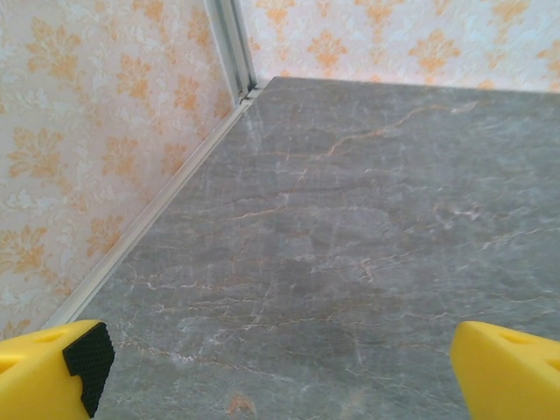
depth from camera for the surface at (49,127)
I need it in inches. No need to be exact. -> 13 in.
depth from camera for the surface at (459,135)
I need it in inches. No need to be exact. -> 15 in.
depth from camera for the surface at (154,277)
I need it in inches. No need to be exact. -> 12 in.
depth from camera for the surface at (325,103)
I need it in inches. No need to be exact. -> 18 in.
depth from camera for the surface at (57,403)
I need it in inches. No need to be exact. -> 3 in.
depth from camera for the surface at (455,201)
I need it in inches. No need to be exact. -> 12 in.
